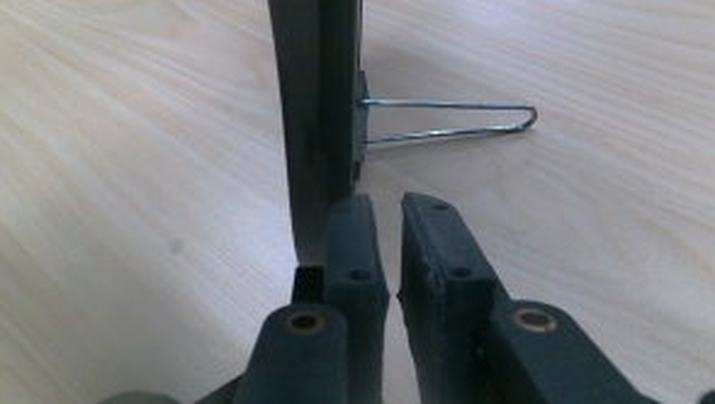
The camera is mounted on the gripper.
Question: Tell me how far into the scene the surface at (280, 147) sits, measured from the camera. Give it in centimetres.
Answer: 23.5

Question: Tell me how far into the scene the surface at (599, 156) sits, measured from the camera. Give it in centimetres.
Answer: 20.6

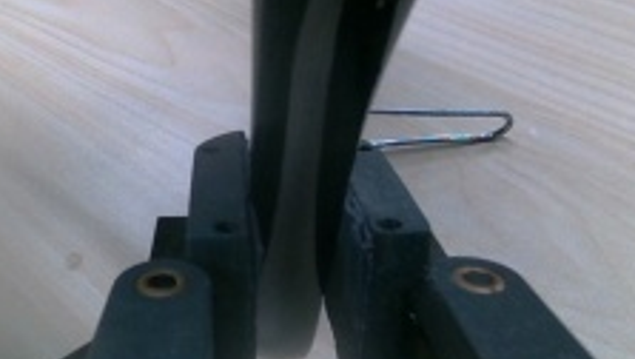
Question: Tell me how far into the scene the surface at (610, 175) sits, measured from the camera. Give it in centimetres.
Answer: 20.8

Question: Tell me how far into the scene the surface at (169, 152) sits, measured from the camera. Give it in centimetres.
Answer: 22.6

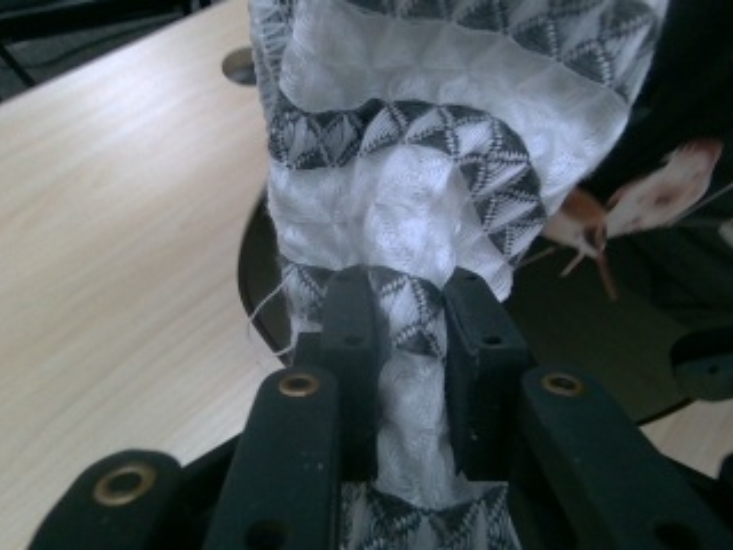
Question: Tell me how far into the scene the surface at (150, 216) sits, measured from the camera. Give it in centimetres.
Answer: 31.9

Question: Tell me how far into the scene the surface at (330, 209) sits, measured from the camera. Give it in centimetres.
Answer: 10.2

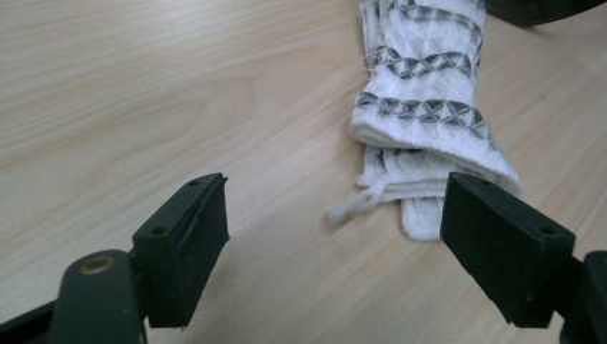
Question: Tell me how far into the scene the surface at (66, 323) sits, measured from the camera. Give it in centimetres.
Answer: 4.7

Question: Tell me how far into the scene the surface at (135, 39) sits, measured from the camera. Give it in centimetres.
Answer: 16.1

